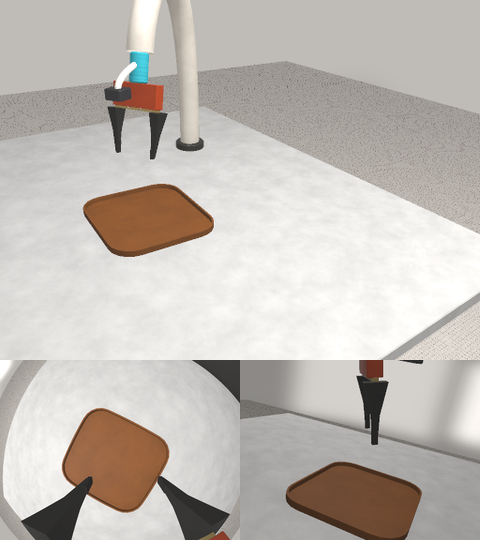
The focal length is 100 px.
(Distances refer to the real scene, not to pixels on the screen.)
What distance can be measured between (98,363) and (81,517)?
57.1 centimetres

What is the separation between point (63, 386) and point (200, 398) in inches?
20.55

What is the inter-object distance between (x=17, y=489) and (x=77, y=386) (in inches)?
22.51

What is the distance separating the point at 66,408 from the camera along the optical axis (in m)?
0.297

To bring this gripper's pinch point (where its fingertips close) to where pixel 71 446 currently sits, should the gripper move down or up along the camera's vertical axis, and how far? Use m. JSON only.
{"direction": "up", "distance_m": 0.051}

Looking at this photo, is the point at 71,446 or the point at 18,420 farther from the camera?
the point at 18,420

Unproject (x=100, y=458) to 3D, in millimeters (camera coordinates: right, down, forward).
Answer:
(-54, 24, 283)

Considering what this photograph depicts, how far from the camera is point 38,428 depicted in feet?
0.994

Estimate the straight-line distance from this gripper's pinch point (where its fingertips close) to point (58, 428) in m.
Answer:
0.291

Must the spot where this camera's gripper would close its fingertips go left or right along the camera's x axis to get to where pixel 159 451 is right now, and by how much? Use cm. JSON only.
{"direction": "right", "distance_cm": 10.3}

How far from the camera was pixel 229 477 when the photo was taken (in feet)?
0.831

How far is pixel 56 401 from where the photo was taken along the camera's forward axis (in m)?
0.300

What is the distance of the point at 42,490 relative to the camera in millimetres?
298

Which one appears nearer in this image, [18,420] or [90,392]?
[90,392]

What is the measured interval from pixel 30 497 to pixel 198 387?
2.785 ft

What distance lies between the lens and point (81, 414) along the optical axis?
292 millimetres

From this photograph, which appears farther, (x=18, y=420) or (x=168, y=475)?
(x=18, y=420)

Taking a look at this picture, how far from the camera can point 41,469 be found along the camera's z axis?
0.299 m

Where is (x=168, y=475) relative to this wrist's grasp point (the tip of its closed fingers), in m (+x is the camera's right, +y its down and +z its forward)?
(0.135, 0.034, 0.138)

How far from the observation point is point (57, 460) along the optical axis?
0.295 m

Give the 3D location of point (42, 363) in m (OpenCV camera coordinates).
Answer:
(-1.771, -1.987, 1.269)

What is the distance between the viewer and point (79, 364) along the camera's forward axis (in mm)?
300

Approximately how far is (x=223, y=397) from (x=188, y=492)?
1.568 ft

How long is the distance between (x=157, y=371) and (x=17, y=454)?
27.04 inches

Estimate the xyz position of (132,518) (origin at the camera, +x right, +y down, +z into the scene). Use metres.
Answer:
(0.040, 0.220, 0.277)
